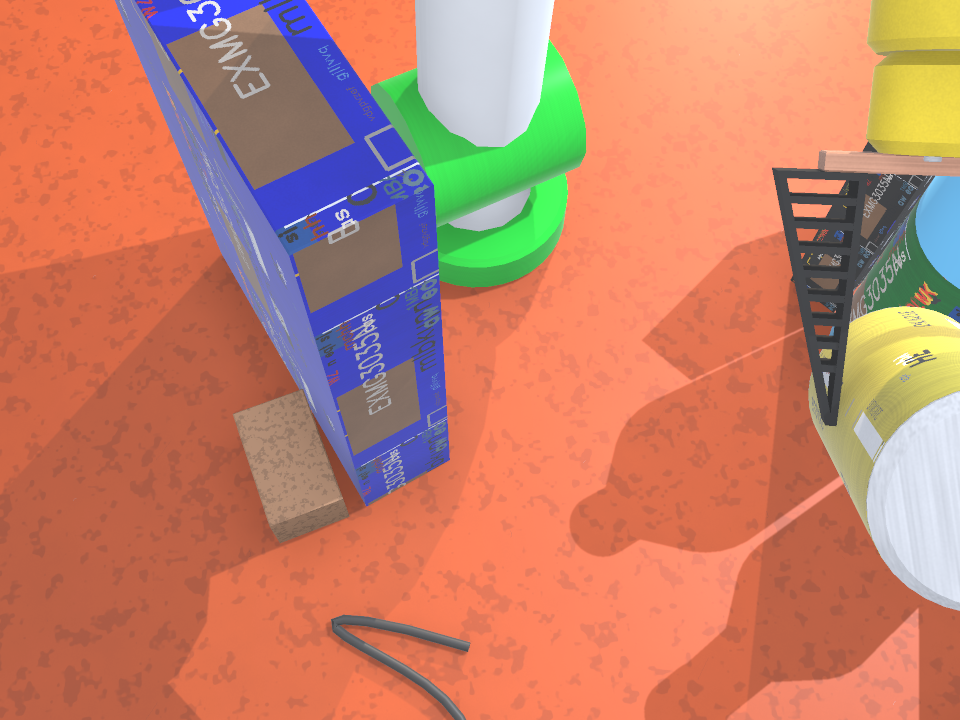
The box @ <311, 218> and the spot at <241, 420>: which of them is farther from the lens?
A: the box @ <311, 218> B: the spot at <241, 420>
B

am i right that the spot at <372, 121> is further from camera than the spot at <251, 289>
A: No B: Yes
A

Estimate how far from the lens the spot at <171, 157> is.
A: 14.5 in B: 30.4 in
B

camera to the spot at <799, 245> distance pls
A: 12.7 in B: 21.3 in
A

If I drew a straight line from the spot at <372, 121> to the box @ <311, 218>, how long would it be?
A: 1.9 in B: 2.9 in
A

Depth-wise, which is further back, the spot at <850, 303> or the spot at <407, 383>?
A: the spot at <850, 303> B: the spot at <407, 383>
B

